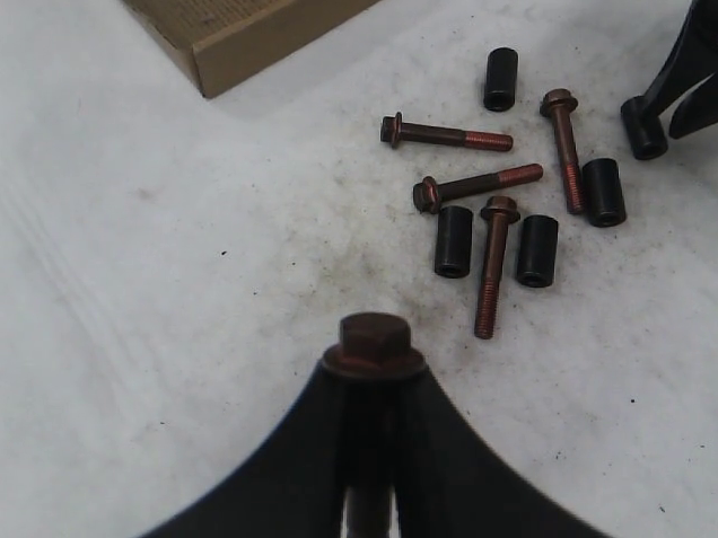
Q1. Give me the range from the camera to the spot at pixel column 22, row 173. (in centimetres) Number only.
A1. 29.2

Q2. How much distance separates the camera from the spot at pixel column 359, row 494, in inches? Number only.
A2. 4.3

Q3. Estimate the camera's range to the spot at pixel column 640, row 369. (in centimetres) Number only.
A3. 27.4

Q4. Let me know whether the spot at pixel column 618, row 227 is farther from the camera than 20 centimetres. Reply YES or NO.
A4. YES

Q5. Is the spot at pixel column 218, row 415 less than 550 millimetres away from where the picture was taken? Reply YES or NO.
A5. YES

